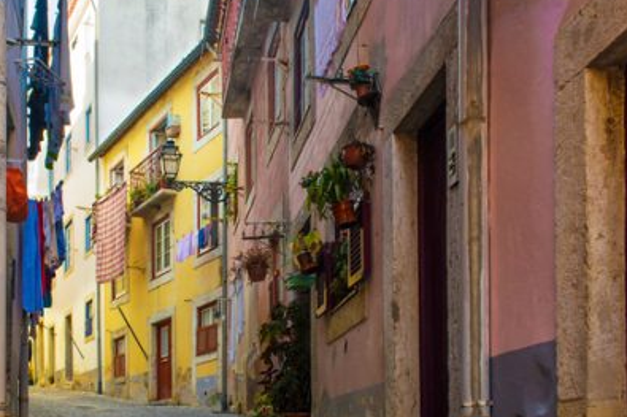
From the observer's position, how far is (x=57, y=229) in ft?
48.7

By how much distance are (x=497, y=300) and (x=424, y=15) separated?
223cm

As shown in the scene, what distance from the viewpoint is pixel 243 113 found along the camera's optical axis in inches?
778

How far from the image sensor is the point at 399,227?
7.87m

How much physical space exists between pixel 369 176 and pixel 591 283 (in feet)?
14.9

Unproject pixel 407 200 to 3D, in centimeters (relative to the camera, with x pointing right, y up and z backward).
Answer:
(60, 5, -793)

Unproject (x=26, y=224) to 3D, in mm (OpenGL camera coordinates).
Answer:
(-2976, -164, -12603)

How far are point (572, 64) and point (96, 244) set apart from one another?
26990 millimetres

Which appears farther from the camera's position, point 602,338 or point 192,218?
point 192,218

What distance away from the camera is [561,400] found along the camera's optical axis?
15.3ft

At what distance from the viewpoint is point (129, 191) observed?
90.4 feet

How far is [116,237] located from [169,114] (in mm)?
4593

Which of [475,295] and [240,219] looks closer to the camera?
[475,295]

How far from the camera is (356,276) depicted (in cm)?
912

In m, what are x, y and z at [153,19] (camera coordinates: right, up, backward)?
(-4.06, 4.79, -30.95)

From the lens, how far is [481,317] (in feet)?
18.7

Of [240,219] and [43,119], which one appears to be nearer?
[43,119]

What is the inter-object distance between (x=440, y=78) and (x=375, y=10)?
203cm

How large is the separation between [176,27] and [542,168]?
27033 millimetres

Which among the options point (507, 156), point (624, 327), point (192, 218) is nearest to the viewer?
point (624, 327)

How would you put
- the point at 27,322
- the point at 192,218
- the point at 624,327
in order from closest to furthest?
1. the point at 624,327
2. the point at 27,322
3. the point at 192,218

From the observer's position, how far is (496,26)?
5.75m

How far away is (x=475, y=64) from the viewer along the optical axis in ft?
19.2
